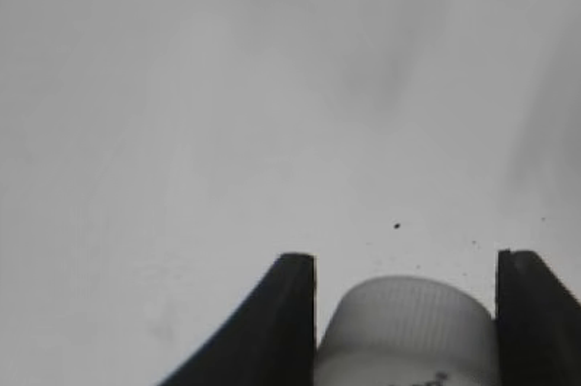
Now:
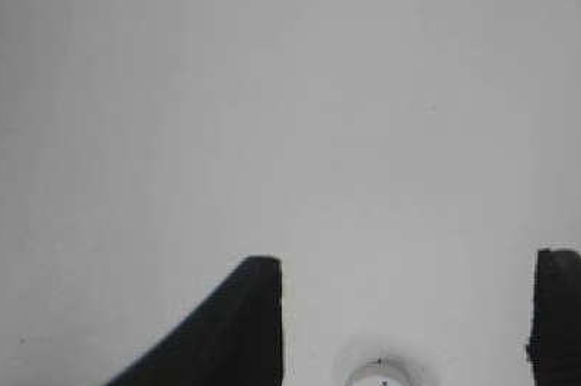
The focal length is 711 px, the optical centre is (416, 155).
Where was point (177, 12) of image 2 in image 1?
out of view
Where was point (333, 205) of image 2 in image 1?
out of view
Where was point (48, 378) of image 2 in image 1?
out of view
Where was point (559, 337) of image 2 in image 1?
on the gripper
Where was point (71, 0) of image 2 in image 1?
out of view
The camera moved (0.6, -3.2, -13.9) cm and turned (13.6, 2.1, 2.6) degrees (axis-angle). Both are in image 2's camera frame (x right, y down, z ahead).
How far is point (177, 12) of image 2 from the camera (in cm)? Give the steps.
In image 1: out of view, so can't triangulate
Depth by eye ≈ 29.5 cm
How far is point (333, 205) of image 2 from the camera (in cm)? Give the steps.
In image 1: out of view, so can't triangulate
Depth by eye ≈ 29.5 cm
